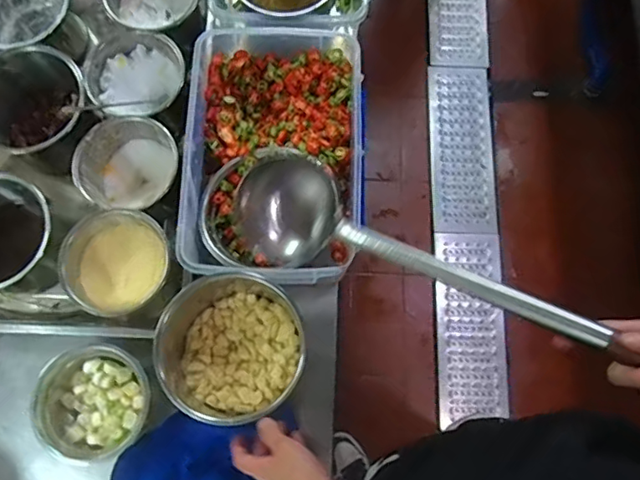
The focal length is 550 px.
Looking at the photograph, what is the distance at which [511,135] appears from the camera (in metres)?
1.755

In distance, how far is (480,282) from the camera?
20.73 inches

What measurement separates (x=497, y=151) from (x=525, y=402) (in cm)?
78.4

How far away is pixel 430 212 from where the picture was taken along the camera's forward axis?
1682 millimetres

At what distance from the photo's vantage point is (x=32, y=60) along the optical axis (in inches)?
30.90

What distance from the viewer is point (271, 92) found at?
849 mm

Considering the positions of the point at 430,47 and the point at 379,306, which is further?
the point at 430,47

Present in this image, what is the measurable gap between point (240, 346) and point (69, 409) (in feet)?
0.800

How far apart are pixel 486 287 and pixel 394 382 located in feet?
3.351

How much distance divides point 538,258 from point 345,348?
0.666 metres

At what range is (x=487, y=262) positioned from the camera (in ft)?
5.350

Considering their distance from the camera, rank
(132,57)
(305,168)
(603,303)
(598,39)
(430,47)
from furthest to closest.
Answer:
1. (430,47)
2. (598,39)
3. (603,303)
4. (132,57)
5. (305,168)

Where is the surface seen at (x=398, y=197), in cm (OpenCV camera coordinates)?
(24.0, -12.6, 169.0)

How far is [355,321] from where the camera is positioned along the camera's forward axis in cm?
151.3

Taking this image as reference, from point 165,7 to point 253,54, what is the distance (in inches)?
6.96

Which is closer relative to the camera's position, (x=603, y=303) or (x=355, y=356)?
(x=603, y=303)

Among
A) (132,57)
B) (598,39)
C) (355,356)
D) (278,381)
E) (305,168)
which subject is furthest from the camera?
(598,39)

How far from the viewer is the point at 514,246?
5.662 ft

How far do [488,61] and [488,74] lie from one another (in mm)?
49

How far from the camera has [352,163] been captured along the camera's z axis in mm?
778

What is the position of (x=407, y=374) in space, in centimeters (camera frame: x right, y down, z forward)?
(24.2, 37.1, 150.5)

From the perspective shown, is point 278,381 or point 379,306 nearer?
point 278,381

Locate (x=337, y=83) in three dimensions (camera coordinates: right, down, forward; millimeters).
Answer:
(26, -228, 824)
